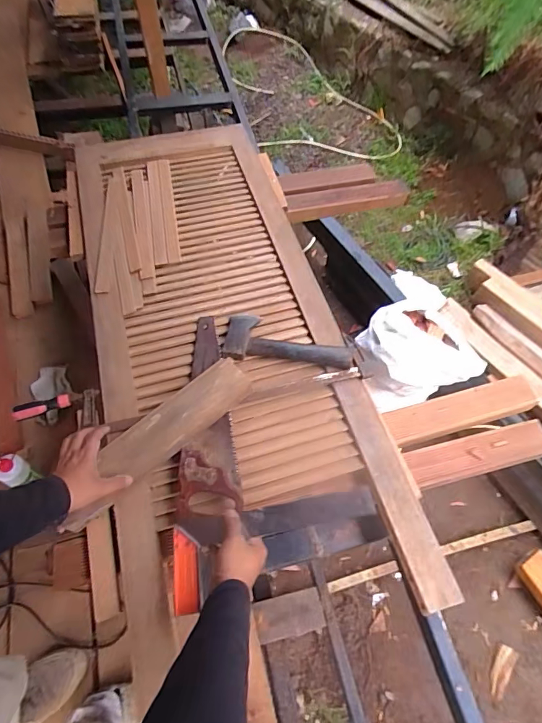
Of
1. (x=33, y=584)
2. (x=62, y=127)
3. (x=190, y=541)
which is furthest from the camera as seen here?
(x=62, y=127)

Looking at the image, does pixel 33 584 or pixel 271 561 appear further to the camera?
pixel 33 584

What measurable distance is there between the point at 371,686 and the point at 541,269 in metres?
2.29

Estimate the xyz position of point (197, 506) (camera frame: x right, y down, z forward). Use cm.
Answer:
(-12.7, 24.8, 72.7)

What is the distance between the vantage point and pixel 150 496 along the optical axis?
728mm

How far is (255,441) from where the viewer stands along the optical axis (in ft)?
2.61

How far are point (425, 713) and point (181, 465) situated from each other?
148.9 cm

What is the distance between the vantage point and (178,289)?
3.176 feet

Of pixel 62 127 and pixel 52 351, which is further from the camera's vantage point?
pixel 62 127

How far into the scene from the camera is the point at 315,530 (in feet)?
2.56

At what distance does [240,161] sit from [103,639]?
123.3cm

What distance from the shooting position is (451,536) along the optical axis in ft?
5.94

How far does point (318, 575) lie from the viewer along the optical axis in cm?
110.4

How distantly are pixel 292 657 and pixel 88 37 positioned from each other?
2.76 metres

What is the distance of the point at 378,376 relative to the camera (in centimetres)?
176.2

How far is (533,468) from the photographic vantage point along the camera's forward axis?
1689mm

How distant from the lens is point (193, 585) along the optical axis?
60.3 centimetres

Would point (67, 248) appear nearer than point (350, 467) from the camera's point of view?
No

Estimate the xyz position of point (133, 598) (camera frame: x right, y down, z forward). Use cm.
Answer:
(-21.8, 37.4, 66.9)

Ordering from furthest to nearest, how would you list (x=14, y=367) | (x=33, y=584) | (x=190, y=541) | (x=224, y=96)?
(x=224, y=96), (x=14, y=367), (x=33, y=584), (x=190, y=541)

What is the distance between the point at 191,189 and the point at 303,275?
430mm

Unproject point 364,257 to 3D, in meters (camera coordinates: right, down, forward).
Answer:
(0.482, -0.540, 2.189)

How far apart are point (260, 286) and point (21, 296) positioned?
933mm
